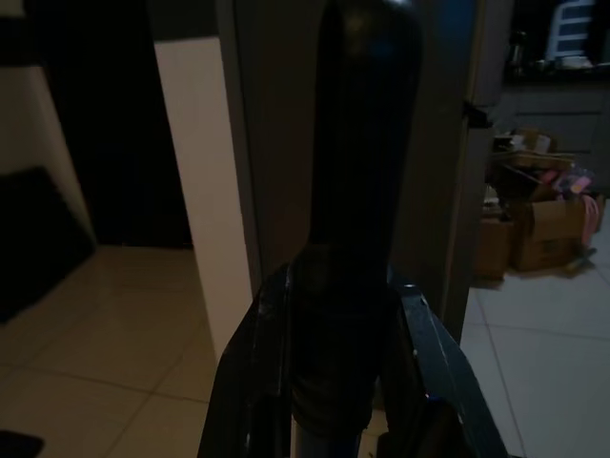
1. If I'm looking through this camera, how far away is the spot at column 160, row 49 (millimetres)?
Approx. 647 mm.
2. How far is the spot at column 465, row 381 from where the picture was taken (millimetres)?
Approx. 68 mm.
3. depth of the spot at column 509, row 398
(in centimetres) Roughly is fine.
Approx. 95 cm.
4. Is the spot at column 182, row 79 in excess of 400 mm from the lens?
Yes.
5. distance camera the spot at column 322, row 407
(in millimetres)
Approx. 89 mm.
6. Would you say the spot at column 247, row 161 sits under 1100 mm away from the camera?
Yes.
